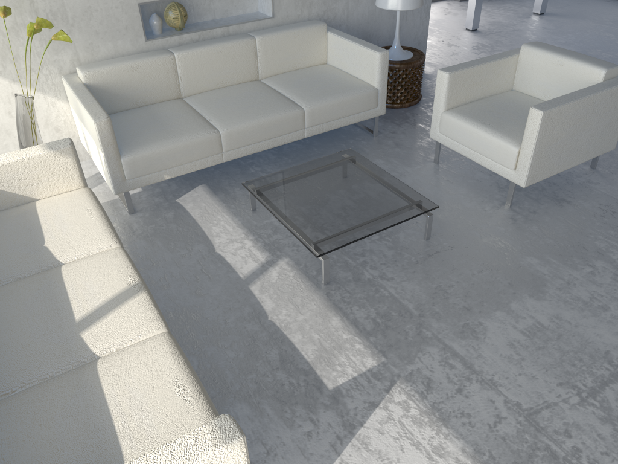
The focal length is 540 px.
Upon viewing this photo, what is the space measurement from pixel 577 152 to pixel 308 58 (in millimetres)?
1904

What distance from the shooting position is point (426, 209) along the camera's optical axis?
8.77 feet

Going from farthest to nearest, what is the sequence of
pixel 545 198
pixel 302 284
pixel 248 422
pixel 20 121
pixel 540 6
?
pixel 540 6, pixel 545 198, pixel 20 121, pixel 302 284, pixel 248 422

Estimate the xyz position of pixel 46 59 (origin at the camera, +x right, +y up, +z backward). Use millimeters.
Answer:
(-1557, 1021, -3170)

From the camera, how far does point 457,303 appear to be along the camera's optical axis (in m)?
2.40

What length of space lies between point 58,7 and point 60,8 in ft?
0.04

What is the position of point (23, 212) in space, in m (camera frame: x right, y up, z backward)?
(-1.28, 0.09, -2.40)

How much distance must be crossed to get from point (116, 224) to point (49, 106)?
3.16 ft

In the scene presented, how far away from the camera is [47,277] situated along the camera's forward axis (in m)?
2.04

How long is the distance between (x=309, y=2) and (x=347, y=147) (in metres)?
1.15

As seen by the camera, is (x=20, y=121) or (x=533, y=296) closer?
(x=533, y=296)

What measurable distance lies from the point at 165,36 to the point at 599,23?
4863 millimetres

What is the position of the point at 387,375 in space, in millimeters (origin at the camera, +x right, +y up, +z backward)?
(307, -559, -2089)

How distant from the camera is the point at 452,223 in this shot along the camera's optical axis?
290cm

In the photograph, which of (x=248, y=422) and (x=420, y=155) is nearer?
(x=248, y=422)

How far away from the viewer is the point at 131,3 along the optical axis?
3.26m

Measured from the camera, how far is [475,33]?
18.6 feet

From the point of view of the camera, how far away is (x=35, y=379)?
5.44ft

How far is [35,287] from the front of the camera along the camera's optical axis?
199cm

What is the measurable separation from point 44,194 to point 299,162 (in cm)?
155

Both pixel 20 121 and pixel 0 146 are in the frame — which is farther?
pixel 0 146

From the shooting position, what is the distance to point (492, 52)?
16.9 ft

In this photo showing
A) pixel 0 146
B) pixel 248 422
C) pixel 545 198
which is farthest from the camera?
pixel 0 146
